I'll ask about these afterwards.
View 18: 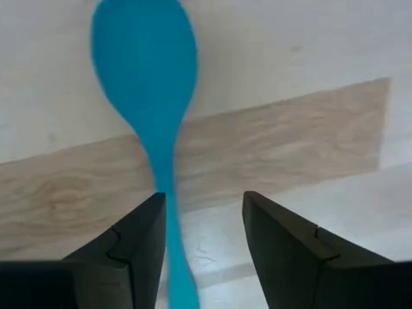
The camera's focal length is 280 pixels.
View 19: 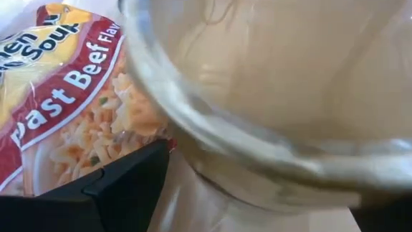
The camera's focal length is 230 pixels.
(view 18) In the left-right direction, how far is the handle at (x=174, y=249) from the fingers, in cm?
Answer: left 1.5 centimeters
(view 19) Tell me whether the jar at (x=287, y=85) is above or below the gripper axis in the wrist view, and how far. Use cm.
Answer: up 1.4 centimeters
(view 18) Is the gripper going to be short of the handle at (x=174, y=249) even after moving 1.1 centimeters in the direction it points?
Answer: yes
